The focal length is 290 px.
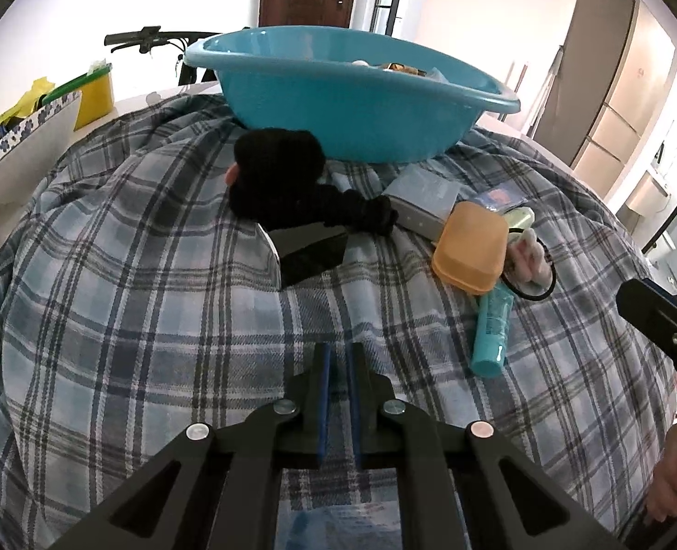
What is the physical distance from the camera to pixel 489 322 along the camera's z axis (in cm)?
13.7

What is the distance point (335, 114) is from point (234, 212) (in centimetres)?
9.4

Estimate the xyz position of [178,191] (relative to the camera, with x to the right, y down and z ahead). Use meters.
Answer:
(-0.116, -0.061, 0.177)

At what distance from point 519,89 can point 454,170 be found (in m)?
1.700

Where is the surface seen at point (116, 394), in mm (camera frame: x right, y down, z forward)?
(-110, 59, 100)

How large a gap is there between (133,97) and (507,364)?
0.650 metres

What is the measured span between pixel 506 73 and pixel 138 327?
1.898 m

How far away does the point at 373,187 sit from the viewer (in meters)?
0.207

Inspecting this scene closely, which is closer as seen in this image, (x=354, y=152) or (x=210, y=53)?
(x=210, y=53)

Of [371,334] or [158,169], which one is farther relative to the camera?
[158,169]

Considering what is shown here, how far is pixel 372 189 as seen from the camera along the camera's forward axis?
20.6 centimetres

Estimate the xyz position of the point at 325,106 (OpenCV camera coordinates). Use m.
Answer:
(-0.009, -0.113, 0.166)

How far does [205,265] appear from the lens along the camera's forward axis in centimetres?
15.3

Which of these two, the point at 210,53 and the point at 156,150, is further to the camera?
the point at 156,150

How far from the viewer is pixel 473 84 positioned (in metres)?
0.264

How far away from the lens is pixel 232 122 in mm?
224

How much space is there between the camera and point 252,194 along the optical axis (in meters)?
0.152

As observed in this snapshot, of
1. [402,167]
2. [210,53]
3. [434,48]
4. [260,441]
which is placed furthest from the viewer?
[434,48]

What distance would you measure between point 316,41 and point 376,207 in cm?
34.4

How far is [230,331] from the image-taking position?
0.431 ft

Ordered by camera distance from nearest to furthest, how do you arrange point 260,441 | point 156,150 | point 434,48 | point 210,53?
point 260,441, point 210,53, point 156,150, point 434,48

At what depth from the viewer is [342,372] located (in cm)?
12.7

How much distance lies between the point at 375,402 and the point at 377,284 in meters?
0.083
